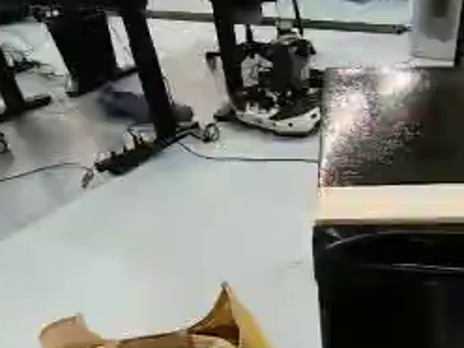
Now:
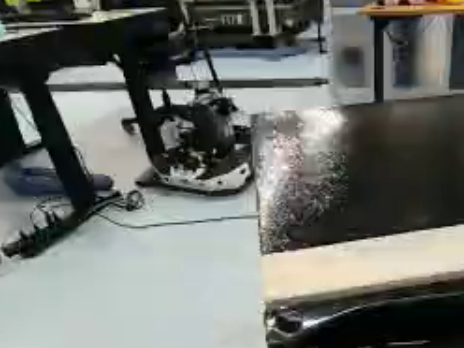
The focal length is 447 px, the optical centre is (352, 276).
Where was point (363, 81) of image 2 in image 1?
[447, 33]
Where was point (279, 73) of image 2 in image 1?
[362, 17]
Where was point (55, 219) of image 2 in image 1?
[141, 142]
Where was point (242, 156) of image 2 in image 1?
[314, 100]
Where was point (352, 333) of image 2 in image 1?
[374, 250]
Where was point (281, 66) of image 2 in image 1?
[365, 9]
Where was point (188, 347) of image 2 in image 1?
[246, 272]
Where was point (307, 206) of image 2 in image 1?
[359, 154]
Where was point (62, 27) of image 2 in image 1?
out of view
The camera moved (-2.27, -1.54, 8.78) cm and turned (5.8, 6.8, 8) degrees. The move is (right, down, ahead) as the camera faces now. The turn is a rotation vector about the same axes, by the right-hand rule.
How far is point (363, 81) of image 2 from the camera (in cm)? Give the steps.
Same point in image 1: (447, 33)
Lens distortion: small
Corrected for the turn = (447, 33) rotated by (-5.8, -6.8, -8) degrees = (360, 85)
Shift in y = 85 − 81 = 4 px, too small to triangulate
Estimated depth ≈ 321.7 cm
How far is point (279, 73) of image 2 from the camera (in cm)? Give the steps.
Same point in image 1: (362, 17)
Lens distortion: small
Corrected for the turn = (362, 17) rotated by (-5.8, -6.8, -8) degrees = (278, 77)
Shift in y = 77 − 73 = 4 px, too small to triangulate
Estimated depth ≈ 440.5 cm
